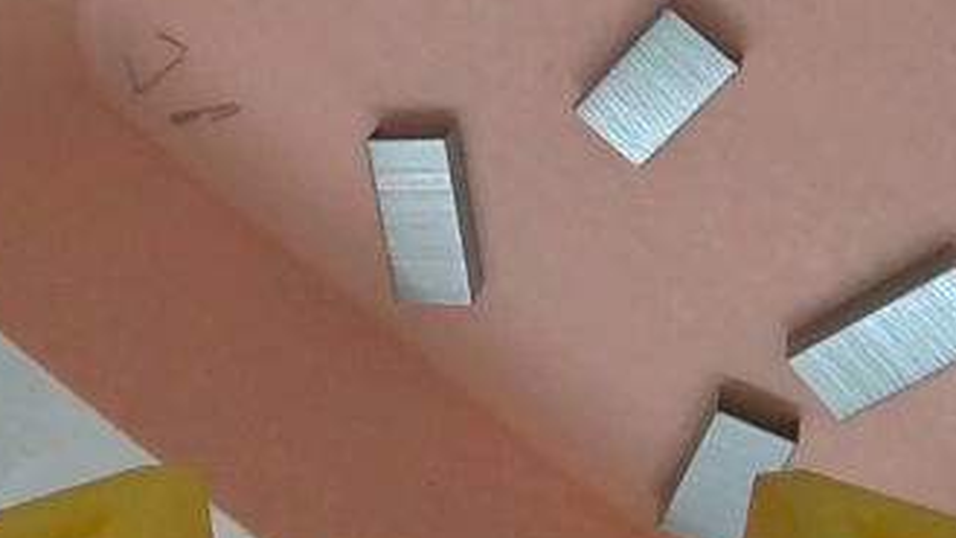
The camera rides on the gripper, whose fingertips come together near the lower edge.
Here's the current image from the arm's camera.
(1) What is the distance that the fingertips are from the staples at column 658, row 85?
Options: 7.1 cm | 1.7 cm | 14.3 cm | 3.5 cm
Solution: 7.1 cm
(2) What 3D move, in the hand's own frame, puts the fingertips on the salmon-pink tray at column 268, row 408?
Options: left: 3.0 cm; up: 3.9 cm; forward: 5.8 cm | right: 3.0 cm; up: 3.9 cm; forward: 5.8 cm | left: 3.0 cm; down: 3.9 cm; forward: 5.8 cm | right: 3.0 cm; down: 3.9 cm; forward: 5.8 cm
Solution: left: 3.0 cm; down: 3.9 cm; forward: 5.8 cm
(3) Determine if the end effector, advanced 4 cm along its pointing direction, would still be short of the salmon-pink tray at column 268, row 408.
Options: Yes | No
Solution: Yes
